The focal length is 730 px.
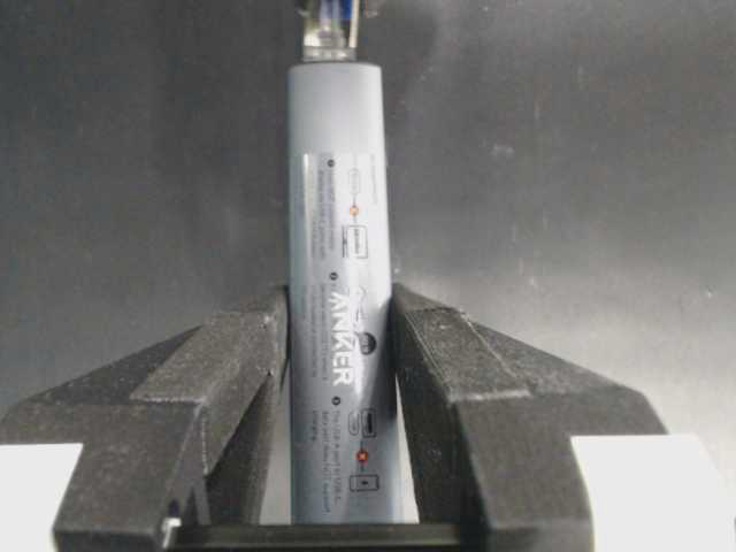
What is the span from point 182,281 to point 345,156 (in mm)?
96

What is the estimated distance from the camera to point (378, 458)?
0.476 ft

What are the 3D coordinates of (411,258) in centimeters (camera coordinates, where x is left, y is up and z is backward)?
(-1.8, 0.4, -23.2)

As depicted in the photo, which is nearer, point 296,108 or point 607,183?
point 296,108

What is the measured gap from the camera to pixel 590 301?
23.5 cm

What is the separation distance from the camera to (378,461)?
0.475ft

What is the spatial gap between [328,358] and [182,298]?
9.7 centimetres

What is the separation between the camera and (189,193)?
0.739 feet

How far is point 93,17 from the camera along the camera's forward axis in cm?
21.8

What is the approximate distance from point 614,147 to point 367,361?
4.98 inches

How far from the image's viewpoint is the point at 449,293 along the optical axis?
0.767 feet

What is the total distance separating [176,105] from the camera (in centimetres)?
22.2

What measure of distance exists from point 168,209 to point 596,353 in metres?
0.144

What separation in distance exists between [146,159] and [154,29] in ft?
0.127

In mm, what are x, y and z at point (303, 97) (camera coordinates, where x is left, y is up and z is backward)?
(11, 37, -154)

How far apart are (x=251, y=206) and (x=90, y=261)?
0.174 feet

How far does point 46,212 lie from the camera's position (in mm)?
224

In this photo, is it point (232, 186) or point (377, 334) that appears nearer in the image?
point (377, 334)

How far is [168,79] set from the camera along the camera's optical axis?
0.221 metres

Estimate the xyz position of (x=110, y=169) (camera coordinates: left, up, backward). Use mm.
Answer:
(75, 31, -224)
